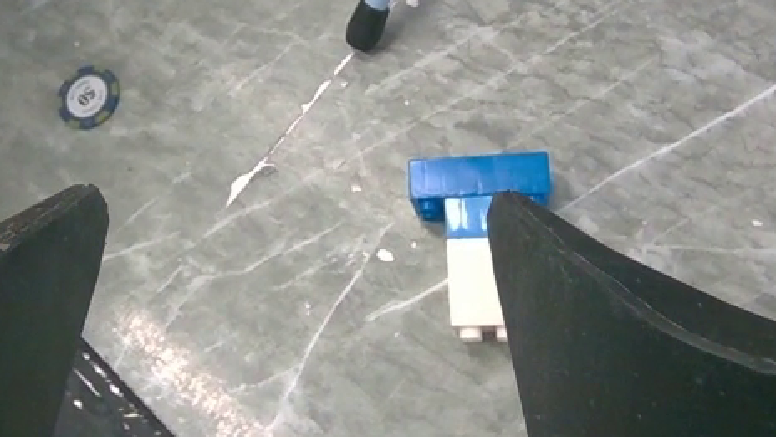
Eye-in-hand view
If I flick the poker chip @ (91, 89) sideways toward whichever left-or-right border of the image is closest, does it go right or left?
Left
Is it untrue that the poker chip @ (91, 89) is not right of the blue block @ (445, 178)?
No
